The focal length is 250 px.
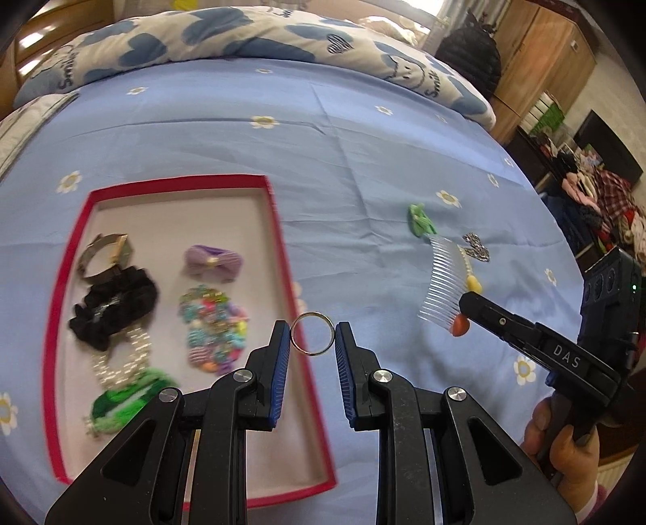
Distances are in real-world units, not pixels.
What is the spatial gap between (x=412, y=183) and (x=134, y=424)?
0.42 m

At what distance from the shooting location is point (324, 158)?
33.3cm

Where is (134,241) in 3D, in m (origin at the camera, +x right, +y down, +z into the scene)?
(-0.173, -0.024, 0.199)

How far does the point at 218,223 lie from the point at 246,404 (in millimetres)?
199

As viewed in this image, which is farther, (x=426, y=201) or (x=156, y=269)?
(x=426, y=201)

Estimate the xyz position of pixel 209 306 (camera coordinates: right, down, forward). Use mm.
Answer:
(-81, 32, 185)

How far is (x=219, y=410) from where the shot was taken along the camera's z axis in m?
0.06

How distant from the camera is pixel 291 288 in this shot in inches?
7.36

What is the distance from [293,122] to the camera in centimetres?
37.0

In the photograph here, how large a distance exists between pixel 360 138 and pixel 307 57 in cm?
43.7

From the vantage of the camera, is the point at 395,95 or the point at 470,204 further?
the point at 395,95

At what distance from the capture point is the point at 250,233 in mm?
238

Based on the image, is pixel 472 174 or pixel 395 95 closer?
pixel 472 174

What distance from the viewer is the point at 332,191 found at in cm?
30.0

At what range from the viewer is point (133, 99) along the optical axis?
0.33 metres

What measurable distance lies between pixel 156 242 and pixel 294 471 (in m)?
0.23

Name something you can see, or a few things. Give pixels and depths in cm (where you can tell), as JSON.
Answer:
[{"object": "purple bow", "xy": [212, 263], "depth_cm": 19.1}, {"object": "green band", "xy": [129, 396]}, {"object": "thin metal ring", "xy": [313, 333]}, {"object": "red tray", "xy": [274, 227], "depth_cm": 22.8}, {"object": "black scrunchie", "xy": [113, 311], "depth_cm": 13.9}, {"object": "watch", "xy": [105, 255], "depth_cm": 18.2}]

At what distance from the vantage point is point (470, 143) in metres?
0.61
